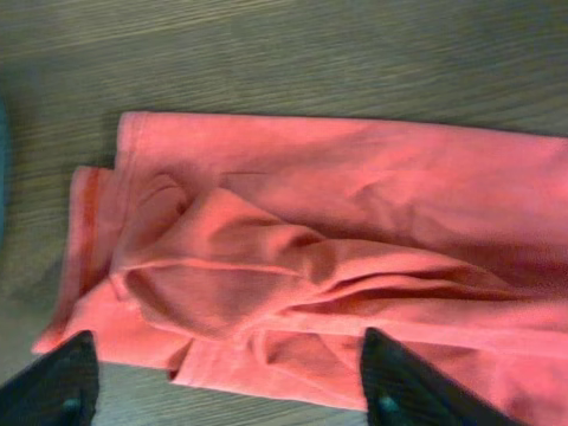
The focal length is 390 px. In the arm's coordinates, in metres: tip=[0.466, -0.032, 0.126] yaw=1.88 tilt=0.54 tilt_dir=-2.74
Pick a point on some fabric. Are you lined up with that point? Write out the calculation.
Fabric: at (276, 232)
Spot straight below the gripper: (239, 301)
Error right in the picture ≈ 0.018 m
Error up in the picture ≈ 0.033 m
Picture right, in the arm's axes = (cos(yaw), sin(yaw)) = (cos(1.88), sin(1.88)) = (-0.304, 0.953)
Picture up, in the arm's axes = (-sin(yaw), cos(yaw)) = (-0.953, -0.304)
Move = error right * picture right + error up * picture up = 0.018 * (-0.304, 0.953) + 0.033 * (-0.953, -0.304) = (-0.037, 0.007) m
New position = tip + move = (0.466, -0.032) + (-0.037, 0.007) = (0.429, -0.025) m
Length of the move = sqrt((-0.037)^2 + 0.007^2) = 0.038 m
Lined up (within 0.02 m)? 0.038 >= 0.02, so no
